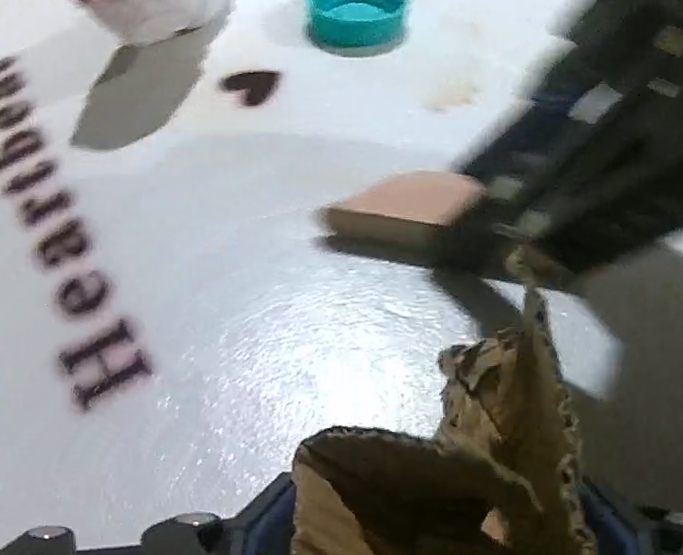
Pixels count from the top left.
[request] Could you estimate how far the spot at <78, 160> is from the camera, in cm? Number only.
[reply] 26.8
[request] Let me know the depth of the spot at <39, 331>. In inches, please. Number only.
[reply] 8.5
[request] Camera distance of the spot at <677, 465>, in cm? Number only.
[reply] 18.3
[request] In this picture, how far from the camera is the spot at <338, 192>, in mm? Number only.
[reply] 253
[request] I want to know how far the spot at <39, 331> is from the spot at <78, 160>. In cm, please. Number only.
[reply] 8.5
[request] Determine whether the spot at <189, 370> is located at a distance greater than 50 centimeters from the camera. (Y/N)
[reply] N.
